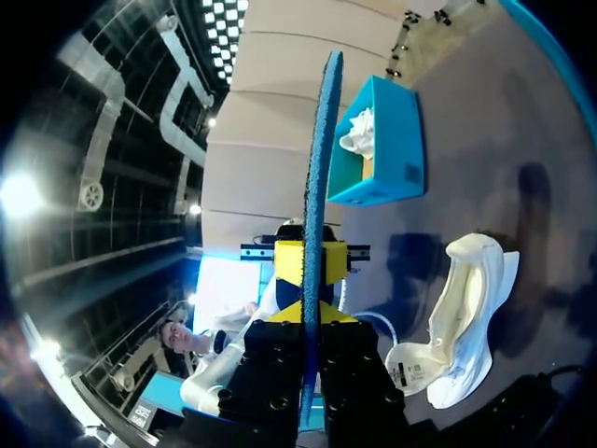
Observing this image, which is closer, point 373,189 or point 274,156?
point 373,189

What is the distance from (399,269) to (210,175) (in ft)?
6.138

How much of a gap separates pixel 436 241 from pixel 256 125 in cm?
189.9

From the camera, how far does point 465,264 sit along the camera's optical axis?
20.5 cm

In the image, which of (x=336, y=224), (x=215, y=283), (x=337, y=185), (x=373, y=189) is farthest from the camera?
(x=336, y=224)

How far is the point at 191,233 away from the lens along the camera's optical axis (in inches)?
214.36

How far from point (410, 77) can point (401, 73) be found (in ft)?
0.811

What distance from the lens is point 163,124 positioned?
318.9 cm

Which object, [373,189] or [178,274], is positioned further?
[178,274]

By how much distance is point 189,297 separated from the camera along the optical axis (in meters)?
5.355

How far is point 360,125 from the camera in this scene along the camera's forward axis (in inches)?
20.80

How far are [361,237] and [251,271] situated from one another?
1.464 metres

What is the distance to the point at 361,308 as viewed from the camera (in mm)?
631

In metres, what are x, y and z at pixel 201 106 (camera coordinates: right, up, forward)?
(-3.262, 3.605, 4.268)

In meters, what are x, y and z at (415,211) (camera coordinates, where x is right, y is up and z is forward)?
(0.247, 0.043, 0.423)

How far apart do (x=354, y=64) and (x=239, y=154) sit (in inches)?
66.28

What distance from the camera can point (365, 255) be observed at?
0.201 meters

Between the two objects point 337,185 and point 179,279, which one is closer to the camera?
point 337,185

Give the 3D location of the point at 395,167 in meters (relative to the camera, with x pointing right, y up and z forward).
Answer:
(0.175, 0.130, 0.374)

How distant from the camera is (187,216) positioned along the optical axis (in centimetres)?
530.1

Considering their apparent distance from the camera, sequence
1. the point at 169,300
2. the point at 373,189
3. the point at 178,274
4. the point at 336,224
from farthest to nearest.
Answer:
the point at 178,274
the point at 169,300
the point at 336,224
the point at 373,189

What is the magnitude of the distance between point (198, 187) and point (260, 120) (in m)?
4.656

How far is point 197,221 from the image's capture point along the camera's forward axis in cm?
543.6
